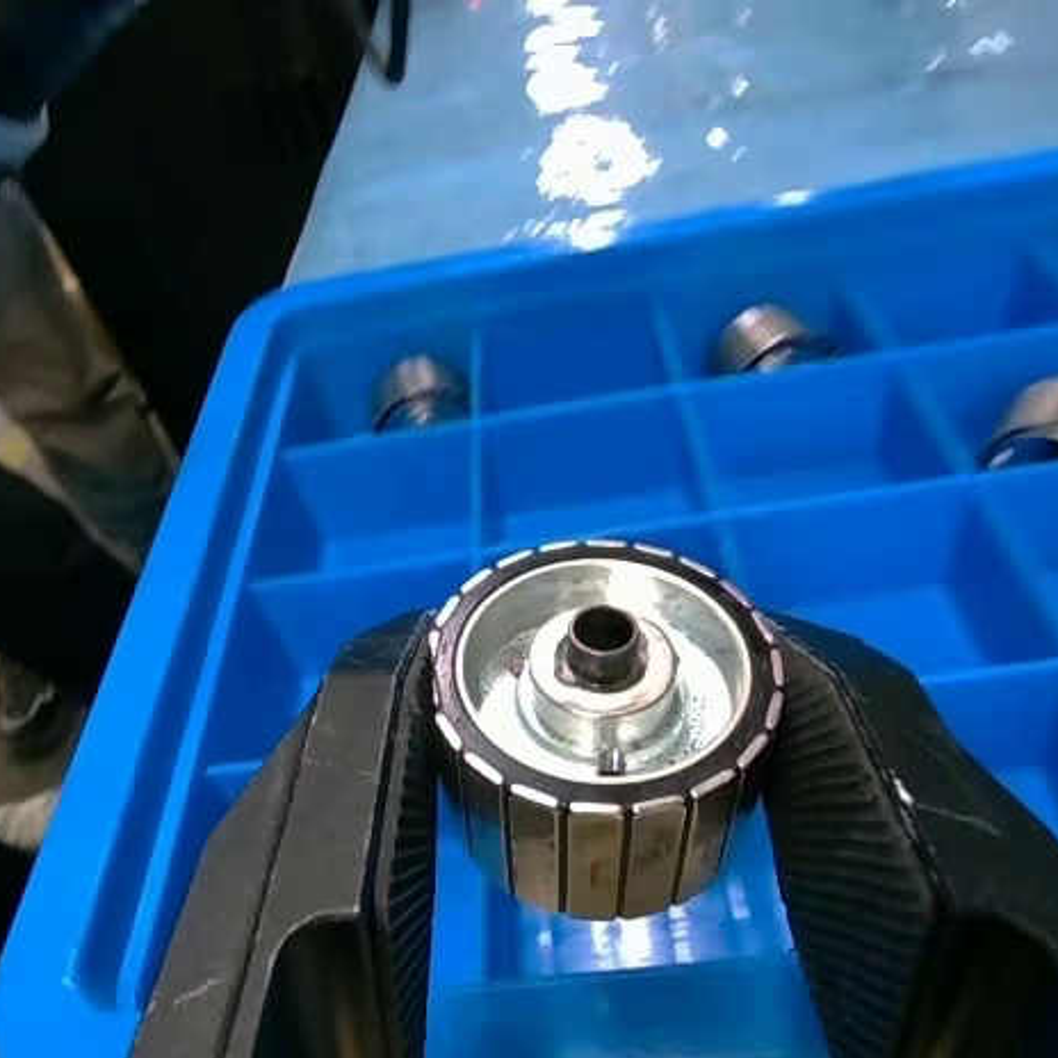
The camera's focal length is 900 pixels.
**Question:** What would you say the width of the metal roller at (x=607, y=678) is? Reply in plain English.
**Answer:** The real-world width of the metal roller at (x=607, y=678) is close to 3.0 cm.

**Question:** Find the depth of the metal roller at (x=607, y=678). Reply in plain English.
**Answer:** Along the camera's viewing axis, the metal roller at (x=607, y=678) is 8.1 cm out.

